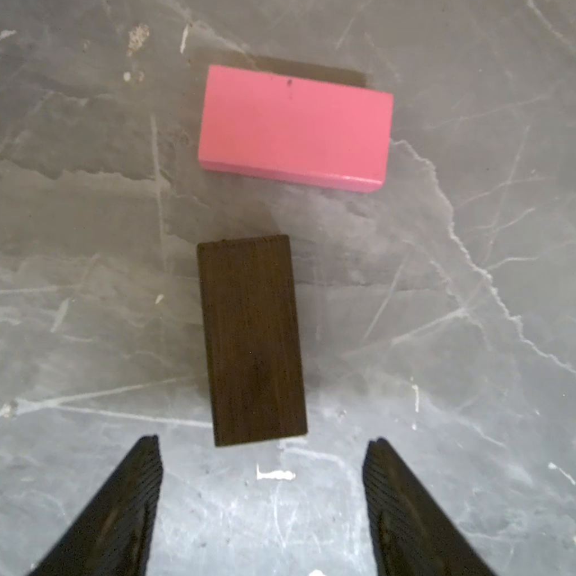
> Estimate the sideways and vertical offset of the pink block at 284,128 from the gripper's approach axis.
Right: 0.009 metres, up: 0.065 metres.
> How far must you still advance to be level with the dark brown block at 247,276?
~0.038 metres.
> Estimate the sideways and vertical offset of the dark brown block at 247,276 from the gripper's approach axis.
Left: 0.003 metres, up: 0.027 metres.
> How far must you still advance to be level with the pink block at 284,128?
~0.059 metres.
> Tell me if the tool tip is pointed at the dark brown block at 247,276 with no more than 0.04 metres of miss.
Yes.
